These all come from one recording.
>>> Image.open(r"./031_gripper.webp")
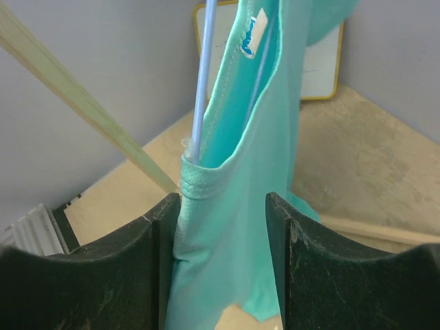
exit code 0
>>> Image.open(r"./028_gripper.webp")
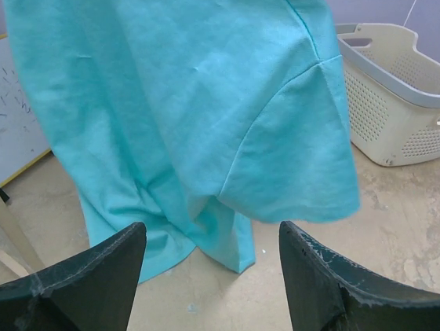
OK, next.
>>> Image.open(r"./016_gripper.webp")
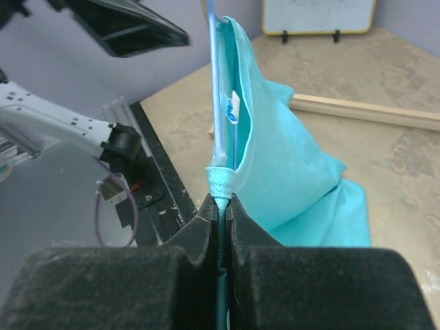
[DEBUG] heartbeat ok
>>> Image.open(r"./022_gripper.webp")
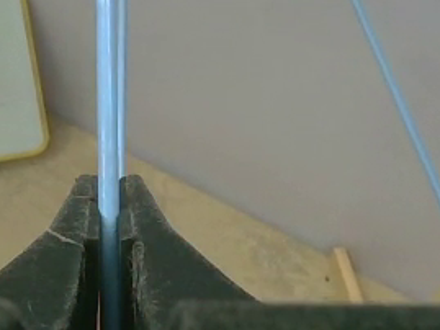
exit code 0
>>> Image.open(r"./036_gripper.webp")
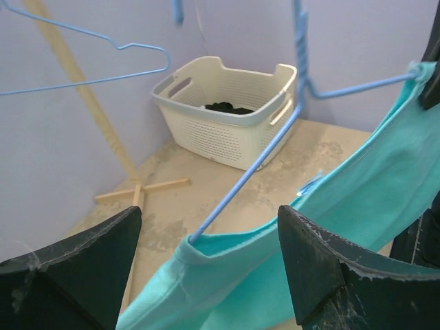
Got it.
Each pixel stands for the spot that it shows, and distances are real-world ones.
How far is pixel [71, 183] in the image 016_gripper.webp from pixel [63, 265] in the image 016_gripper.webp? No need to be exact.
76 cm
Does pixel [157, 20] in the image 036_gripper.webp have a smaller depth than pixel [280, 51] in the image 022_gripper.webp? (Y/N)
N
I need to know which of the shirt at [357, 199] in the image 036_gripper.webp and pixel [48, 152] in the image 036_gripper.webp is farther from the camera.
Pixel [48, 152] in the image 036_gripper.webp
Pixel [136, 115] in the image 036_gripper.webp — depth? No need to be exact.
80 cm
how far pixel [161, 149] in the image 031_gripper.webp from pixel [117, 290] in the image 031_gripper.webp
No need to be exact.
61 cm
